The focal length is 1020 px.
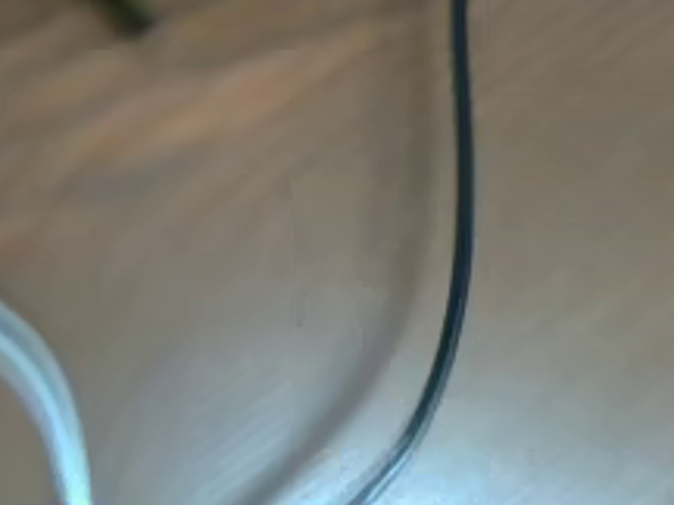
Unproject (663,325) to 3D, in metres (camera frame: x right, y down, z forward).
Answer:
(0.095, 0.022, 0.286)

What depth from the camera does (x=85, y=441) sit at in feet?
0.868

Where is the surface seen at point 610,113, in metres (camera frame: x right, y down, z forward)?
(0.078, -0.040, 0.282)

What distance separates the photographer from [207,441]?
10.58 inches

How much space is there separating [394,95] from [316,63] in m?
0.022

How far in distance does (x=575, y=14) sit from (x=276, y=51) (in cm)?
8.5

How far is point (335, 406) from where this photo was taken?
0.273m

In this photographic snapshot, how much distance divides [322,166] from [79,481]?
99 mm

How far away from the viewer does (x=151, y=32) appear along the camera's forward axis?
0.866 ft

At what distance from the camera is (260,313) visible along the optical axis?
27.0cm

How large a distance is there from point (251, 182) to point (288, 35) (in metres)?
0.040

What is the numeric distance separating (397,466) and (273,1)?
127 mm

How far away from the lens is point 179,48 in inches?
10.44

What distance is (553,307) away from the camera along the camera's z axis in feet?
0.922

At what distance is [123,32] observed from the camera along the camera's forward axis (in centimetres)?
26.3

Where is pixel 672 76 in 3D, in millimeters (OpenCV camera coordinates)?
(98, -52, 285)

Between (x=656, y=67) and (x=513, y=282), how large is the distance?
76 mm

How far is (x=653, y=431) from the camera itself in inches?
11.29
